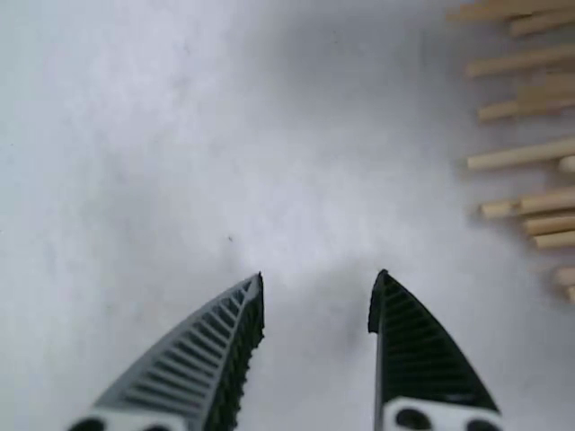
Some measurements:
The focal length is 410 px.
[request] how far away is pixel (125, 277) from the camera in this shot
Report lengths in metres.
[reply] 0.15 metres.
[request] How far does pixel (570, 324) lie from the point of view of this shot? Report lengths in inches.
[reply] 4 inches.
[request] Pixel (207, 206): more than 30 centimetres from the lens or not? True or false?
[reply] False.
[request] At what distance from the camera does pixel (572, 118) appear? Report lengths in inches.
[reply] 5 inches.
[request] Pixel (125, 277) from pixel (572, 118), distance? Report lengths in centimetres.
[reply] 15 centimetres.
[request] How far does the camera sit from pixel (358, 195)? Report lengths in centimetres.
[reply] 13 centimetres.
